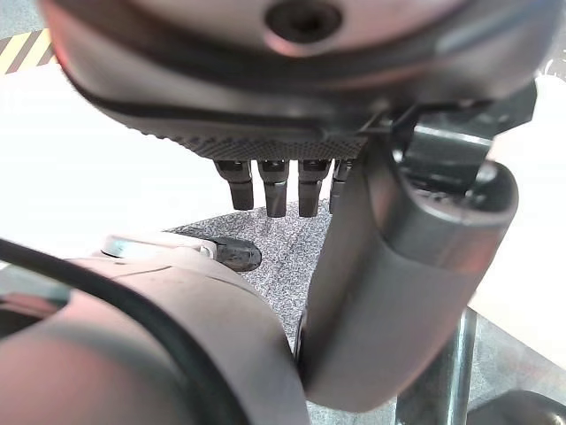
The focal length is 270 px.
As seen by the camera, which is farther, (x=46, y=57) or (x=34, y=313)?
(x=46, y=57)

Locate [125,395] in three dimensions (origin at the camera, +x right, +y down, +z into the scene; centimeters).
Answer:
(-4.4, 4.3, 7.0)

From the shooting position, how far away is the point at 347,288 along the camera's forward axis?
0.063 meters

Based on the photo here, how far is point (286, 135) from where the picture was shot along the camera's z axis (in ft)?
0.207

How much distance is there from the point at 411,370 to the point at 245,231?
55.1cm

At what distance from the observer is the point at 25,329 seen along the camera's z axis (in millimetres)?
81

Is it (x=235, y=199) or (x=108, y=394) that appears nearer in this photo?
(x=108, y=394)

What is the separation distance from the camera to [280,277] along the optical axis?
24.38 inches

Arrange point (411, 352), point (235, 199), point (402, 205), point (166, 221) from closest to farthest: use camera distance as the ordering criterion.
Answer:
point (402, 205)
point (411, 352)
point (235, 199)
point (166, 221)

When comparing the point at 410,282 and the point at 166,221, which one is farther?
the point at 166,221

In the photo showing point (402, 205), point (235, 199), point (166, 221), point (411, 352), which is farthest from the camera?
point (166, 221)

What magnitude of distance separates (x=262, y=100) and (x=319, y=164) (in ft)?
0.271

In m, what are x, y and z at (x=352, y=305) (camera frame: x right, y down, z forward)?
(0.013, 0.019, 0.064)

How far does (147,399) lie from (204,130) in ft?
0.228

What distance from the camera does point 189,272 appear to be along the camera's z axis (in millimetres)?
139

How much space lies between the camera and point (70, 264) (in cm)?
9.4

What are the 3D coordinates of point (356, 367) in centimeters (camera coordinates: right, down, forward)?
(1.7, 4.0, 7.7)

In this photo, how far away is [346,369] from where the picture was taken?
0.258 ft

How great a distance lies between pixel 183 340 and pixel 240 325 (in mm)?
22

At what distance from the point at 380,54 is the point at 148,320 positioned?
0.093 metres

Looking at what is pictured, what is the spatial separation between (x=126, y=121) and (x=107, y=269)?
83 mm

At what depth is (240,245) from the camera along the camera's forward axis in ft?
1.853

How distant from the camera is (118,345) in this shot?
0.081 metres
